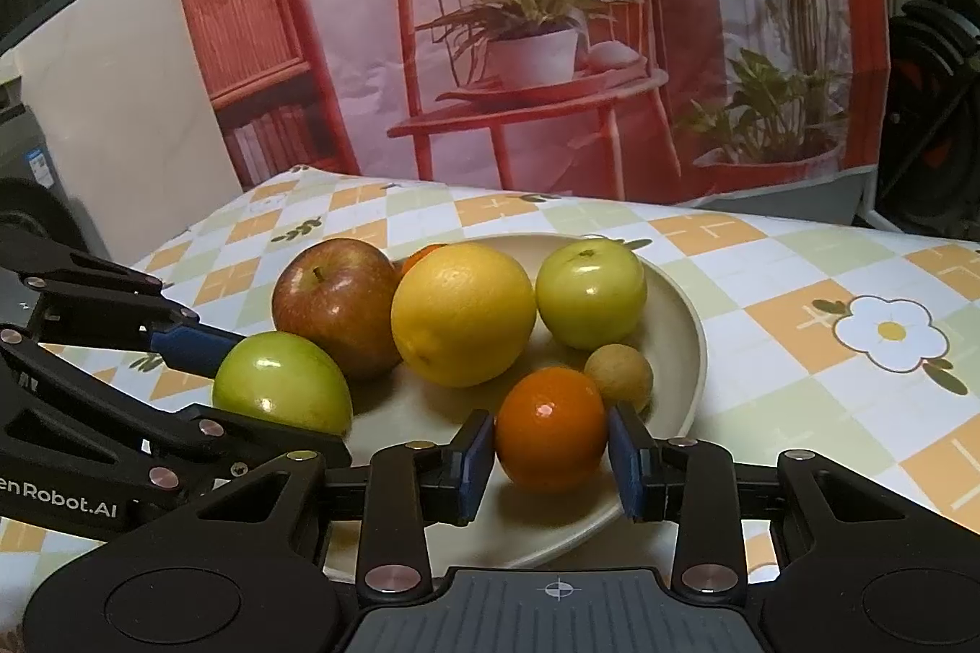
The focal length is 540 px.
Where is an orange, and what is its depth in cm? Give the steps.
Position in the image: (550, 429)
Opposite edges: (551, 366), (551, 492)
Size in the image = 492 - 366 = 126 px
Physical size: about 3.5 cm
Depth = focal length * physical size / size in the image = 540 * 3.5 / 126 = 15.0 cm
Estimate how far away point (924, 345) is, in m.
0.20
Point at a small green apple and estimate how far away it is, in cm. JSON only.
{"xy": [274, 377], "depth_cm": 15.2}
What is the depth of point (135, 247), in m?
1.07
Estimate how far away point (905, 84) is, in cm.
91.3
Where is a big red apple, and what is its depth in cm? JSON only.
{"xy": [334, 293], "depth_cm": 21.0}
